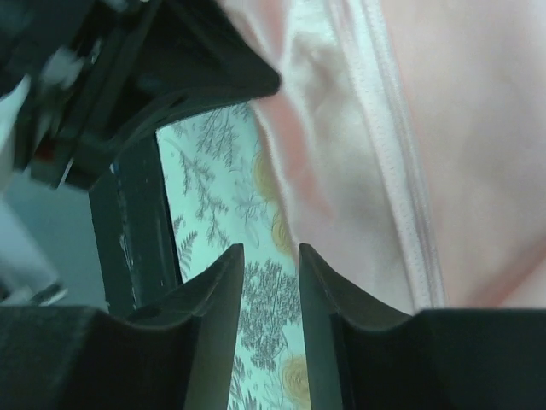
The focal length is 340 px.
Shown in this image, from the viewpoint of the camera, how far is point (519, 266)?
151 mm

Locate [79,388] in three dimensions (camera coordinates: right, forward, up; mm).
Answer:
(-20, 34, -19)

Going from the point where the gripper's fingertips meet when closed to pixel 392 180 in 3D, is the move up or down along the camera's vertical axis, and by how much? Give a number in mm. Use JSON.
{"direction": "up", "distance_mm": 34}

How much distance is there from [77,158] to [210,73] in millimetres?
74

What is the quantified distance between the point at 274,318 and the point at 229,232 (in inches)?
2.76

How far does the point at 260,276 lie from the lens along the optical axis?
240 mm

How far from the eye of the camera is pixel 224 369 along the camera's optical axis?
10.6 cm

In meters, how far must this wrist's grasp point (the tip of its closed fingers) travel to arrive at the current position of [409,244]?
0.082

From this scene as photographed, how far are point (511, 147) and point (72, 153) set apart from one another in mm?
180

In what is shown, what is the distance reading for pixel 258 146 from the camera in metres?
0.228

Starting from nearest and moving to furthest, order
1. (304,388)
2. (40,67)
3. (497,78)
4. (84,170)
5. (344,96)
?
(40,67), (84,170), (497,78), (344,96), (304,388)

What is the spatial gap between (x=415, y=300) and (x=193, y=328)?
0.495ft

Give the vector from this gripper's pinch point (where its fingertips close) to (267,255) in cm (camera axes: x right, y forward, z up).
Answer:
(-0.3, 8.6, -1.4)

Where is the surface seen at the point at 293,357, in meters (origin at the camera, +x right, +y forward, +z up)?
(0.014, 0.233, -0.104)

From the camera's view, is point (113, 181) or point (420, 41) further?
point (113, 181)

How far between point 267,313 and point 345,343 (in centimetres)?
18.8

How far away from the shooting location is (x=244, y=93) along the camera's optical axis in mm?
173

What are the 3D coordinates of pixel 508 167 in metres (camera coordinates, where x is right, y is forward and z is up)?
(0.106, 0.150, 0.019)

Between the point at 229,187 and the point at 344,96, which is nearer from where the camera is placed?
the point at 344,96

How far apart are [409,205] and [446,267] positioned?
0.119ft

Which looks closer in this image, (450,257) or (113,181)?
(450,257)

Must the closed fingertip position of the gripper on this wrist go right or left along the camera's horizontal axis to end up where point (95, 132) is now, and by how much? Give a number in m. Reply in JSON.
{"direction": "left", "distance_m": 0.056}

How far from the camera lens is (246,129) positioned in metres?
0.232

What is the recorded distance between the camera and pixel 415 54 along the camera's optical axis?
16.8cm

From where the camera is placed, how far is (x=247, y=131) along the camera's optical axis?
231 millimetres

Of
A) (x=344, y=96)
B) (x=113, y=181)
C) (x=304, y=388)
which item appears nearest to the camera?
(x=344, y=96)

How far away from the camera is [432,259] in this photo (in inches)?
6.87
